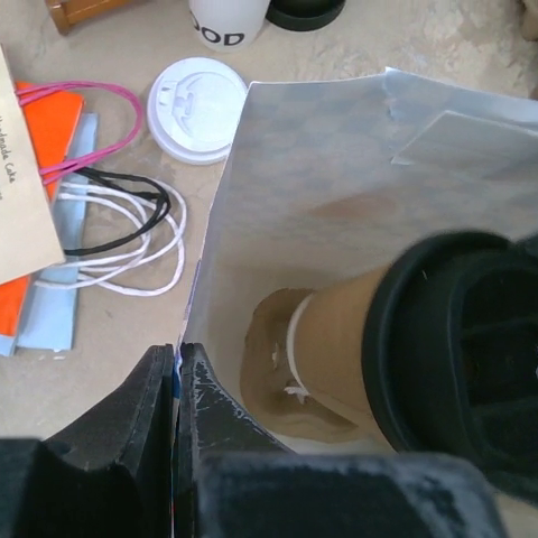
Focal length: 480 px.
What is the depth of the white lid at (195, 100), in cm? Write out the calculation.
True size ≈ 8.9 cm
Opposite edges: (176, 160), (210, 59)
Apparent size = sqrt((210 - 176)^2 + (160 - 59)^2) = 107 px
Depth = focal length * true size / apparent size = 480 * 8.9 / 107 = 39.9 cm
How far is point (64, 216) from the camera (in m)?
0.405
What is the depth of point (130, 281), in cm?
40.4
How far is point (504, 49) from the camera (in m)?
0.446
